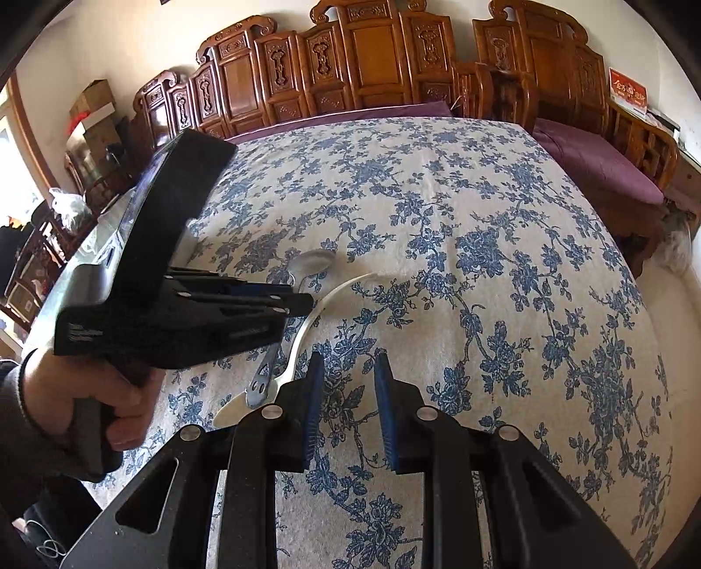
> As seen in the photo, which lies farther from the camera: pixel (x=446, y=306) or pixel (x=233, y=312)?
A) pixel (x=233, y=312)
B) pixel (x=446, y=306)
B)
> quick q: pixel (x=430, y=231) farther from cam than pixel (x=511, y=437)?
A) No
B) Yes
B)
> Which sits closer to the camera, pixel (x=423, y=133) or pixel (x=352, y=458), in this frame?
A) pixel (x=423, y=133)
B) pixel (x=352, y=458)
B)
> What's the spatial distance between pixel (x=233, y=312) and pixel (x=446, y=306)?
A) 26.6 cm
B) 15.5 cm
B)
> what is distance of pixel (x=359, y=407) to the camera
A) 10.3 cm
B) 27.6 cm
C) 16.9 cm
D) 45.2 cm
C)
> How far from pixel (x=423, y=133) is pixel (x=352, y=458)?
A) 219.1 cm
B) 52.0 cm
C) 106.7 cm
B)
